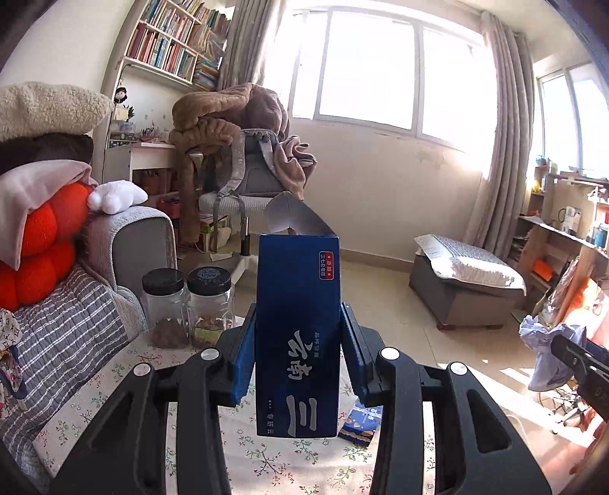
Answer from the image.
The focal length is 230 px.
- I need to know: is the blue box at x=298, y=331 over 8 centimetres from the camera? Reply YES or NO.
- YES.
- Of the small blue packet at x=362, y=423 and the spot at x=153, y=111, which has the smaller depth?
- The small blue packet at x=362, y=423.
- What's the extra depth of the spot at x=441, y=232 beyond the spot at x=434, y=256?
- 52.9 centimetres.
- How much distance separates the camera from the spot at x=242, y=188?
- 99.5 centimetres.
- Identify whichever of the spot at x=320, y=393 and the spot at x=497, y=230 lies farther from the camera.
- The spot at x=497, y=230.
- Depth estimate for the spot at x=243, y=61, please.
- 131.2 centimetres.
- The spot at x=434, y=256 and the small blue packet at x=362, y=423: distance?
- 102.4 centimetres.
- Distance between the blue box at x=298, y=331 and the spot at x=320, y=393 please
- 3.1 centimetres.
